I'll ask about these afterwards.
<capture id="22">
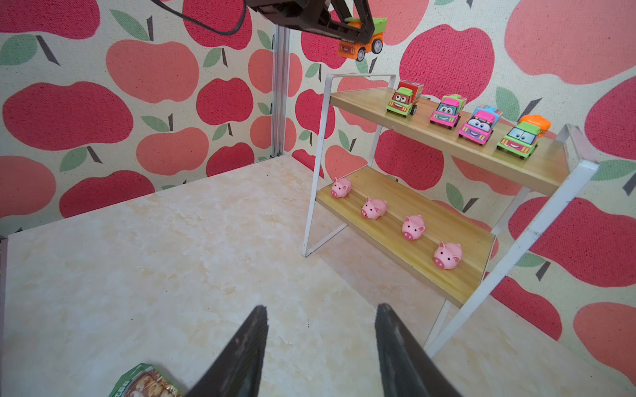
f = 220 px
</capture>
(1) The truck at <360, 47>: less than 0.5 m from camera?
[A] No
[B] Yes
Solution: [B]
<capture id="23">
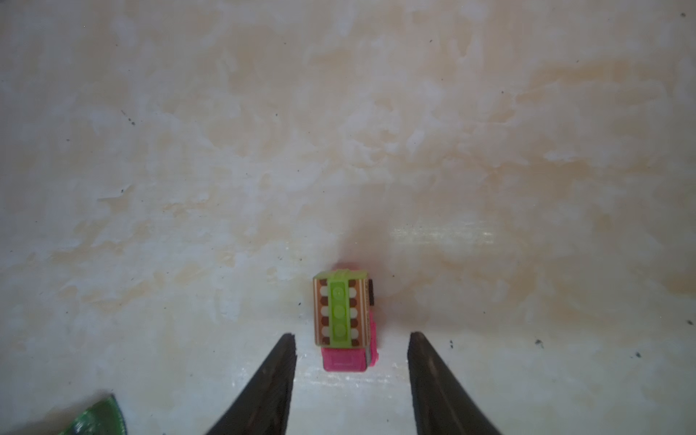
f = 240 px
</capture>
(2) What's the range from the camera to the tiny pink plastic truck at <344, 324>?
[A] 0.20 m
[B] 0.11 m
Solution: [B]
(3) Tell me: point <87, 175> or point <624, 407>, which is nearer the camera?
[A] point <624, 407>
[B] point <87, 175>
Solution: [A]
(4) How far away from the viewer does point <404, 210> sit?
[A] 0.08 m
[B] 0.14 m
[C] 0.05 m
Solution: [B]
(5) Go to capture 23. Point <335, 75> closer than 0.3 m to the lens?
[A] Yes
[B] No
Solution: [A]
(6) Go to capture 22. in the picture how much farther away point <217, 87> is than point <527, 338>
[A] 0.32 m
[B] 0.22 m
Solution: [B]
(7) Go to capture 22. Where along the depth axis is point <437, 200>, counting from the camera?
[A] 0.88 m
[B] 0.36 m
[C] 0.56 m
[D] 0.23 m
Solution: [C]
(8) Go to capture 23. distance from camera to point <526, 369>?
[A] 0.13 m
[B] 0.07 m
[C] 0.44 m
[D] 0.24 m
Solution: [A]
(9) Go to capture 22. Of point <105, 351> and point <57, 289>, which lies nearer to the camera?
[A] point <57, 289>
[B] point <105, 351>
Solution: [B]
